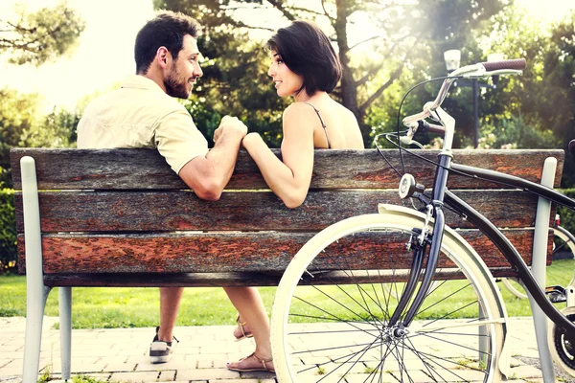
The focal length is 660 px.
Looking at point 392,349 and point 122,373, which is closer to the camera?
point 392,349

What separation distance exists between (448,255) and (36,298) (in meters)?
1.53

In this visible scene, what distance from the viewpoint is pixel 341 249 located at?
8.32 ft

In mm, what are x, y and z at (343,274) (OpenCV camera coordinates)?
(220, 326, 2580)

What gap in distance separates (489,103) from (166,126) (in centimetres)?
2666

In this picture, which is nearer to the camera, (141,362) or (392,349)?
(392,349)

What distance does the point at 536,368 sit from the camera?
3498 millimetres

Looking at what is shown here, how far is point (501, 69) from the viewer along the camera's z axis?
240 cm

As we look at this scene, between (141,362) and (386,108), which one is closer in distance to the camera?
(141,362)

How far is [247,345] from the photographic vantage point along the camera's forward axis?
164 inches

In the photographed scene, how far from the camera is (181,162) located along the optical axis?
7.99ft

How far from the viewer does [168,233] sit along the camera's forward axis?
249cm

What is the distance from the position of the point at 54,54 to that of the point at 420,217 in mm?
19263

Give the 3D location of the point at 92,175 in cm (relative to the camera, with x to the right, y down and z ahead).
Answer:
(-72, -6, 244)

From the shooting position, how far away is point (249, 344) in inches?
166

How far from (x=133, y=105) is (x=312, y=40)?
0.89 meters

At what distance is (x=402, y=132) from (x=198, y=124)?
627 inches

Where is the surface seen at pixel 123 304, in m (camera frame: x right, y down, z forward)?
(-1.87, 1.28, 7.48)

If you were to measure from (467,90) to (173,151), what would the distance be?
23425mm

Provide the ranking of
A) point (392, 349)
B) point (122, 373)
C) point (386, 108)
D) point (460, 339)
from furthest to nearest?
1. point (386, 108)
2. point (460, 339)
3. point (122, 373)
4. point (392, 349)

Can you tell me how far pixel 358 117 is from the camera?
16844 millimetres

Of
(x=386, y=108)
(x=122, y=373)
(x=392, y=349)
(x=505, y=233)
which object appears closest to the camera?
(x=392, y=349)

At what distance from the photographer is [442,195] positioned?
7.70ft
